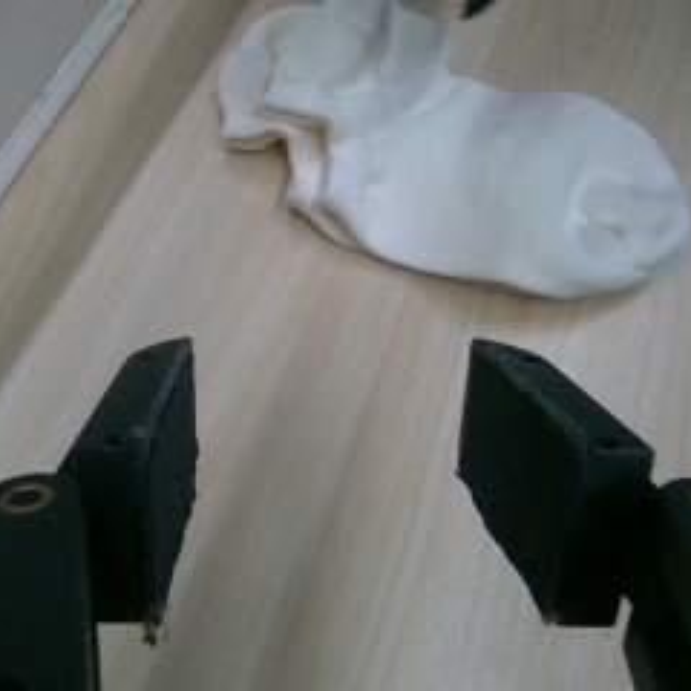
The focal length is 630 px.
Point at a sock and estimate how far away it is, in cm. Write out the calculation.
Location: (470, 185)
Edge pixels: (227, 52), (661, 266)
Span in the image = √((661 - 227)² + (266 - 52)²) = 484 px
Real span ≈ 17.1 cm
Distance from the camera = focal length · real span / span in the image = 630 · 17.1 / 484 = 22.3 cm
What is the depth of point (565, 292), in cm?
20.1
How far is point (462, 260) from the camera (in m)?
0.207
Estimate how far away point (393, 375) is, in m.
0.191
